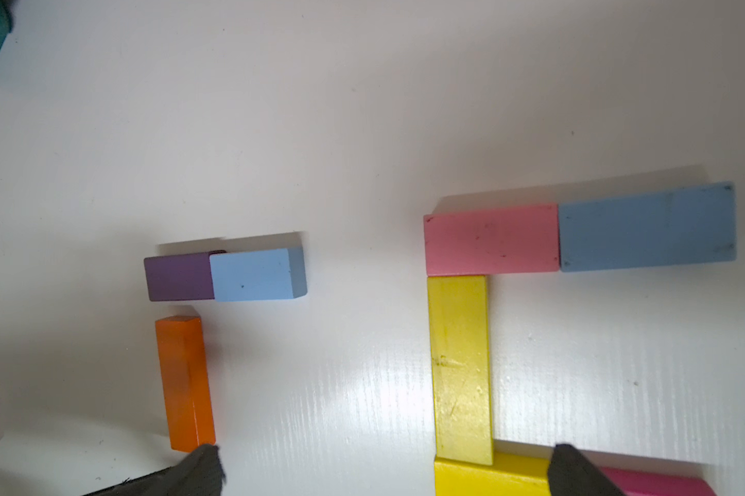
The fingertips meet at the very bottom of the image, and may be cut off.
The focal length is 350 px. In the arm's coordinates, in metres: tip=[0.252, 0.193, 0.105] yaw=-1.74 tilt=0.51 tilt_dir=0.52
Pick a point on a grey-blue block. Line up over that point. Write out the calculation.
Grey-blue block: at (646, 227)
Going straight down, the gripper lands at: (436, 366)
Offset right in the image ≈ 0.085 m
Offset up in the image ≈ 0.065 m
Image right, in the arm's axes = (cos(yaw), sin(yaw)) = (cos(-1.74), sin(-1.74)) = (-0.168, -0.986)
Image up, in the arm's axes = (-sin(yaw), cos(yaw)) = (0.986, -0.168)
Move = offset right * image right + offset up * image up = 0.085 * (-0.168, -0.986) + 0.065 * (0.986, -0.168) = (0.050, -0.095) m
Target = tip + move = (0.252, 0.193) + (0.050, -0.095) = (0.302, 0.098) m
Length of the move = sqrt(0.050^2 + (-0.095)^2) = 0.107 m
Already lined up (within 0.02 m)? 0.107 >= 0.02, so no
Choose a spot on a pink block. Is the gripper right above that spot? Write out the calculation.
Pink block: at (489, 240)
Going straight down, the gripper lands at: (436, 366)
Offset right in the image ≈ 0.024 m
Offset up in the image ≈ 0.060 m
Image right, in the arm's axes = (cos(yaw), sin(yaw)) = (cos(-1.74), sin(-1.74)) = (-0.168, -0.986)
Image up, in the arm's axes = (-sin(yaw), cos(yaw)) = (0.986, -0.168)
Move = offset right * image right + offset up * image up = 0.024 * (-0.168, -0.986) + 0.060 * (0.986, -0.168) = (0.055, -0.034) m
Target = tip + move = (0.252, 0.193) + (0.055, -0.034) = (0.307, 0.159) m
Length of the move = sqrt(0.055^2 + (-0.034)^2) = 0.065 m
Lined up (within 0.02 m)? 0.065 >= 0.02, so no
